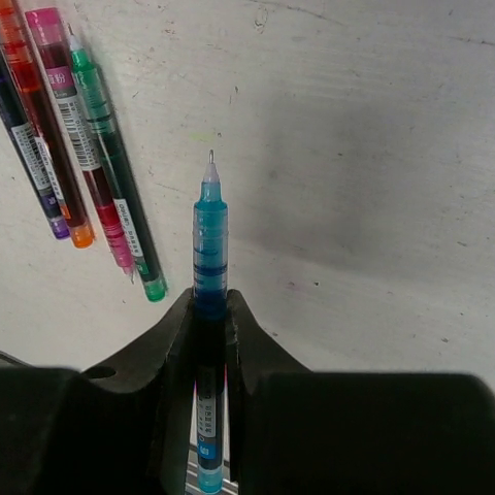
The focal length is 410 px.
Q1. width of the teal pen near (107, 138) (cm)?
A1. Around 1.0 centimeters across.

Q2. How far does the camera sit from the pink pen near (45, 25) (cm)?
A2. I'd estimate 13.9 centimeters.

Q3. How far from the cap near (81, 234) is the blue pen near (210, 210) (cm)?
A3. It's about 11.3 centimeters.

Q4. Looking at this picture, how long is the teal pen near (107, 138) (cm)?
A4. It's 12.1 centimeters long.

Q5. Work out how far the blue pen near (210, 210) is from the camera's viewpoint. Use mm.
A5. Roughly 107 millimeters from the viewpoint.

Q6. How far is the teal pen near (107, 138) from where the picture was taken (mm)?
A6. 157 millimeters or so.

